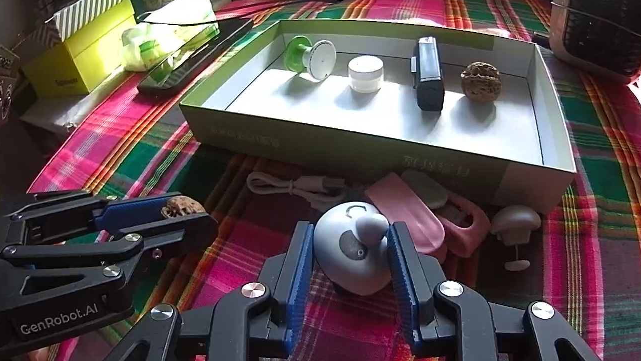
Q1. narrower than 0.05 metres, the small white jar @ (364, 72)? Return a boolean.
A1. true

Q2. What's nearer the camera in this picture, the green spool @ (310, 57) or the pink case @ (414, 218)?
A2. pink case

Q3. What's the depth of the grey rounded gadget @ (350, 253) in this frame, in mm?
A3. 114

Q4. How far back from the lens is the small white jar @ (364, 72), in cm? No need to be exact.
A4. 22

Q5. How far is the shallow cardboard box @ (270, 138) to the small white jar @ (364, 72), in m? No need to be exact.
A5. 0.09

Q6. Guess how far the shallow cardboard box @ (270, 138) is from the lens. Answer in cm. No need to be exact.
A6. 17

